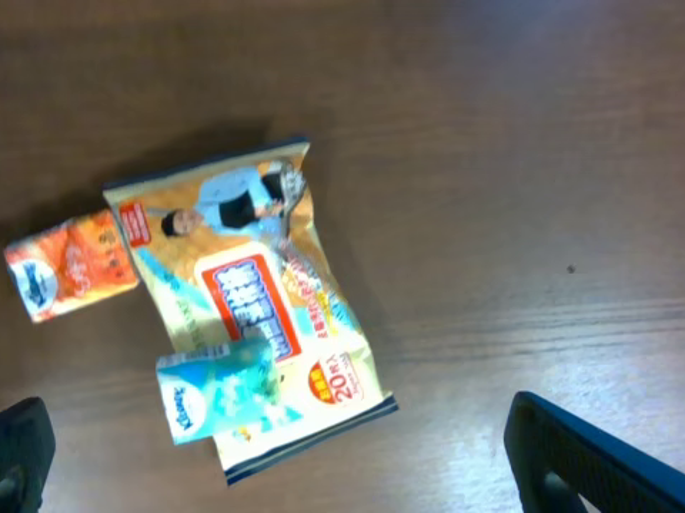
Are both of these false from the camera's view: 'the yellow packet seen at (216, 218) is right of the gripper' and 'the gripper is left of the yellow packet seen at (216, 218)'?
yes
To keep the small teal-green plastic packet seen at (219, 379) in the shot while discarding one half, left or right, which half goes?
right
